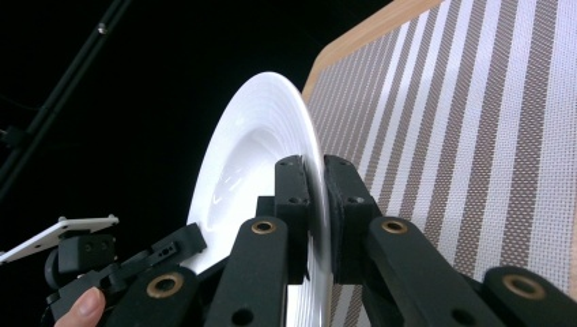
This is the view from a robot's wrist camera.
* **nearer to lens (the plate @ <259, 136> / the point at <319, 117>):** plate @ <259, 136>
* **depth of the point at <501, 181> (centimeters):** 16.4
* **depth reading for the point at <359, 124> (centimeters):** 30.1
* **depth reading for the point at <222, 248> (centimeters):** 22.8
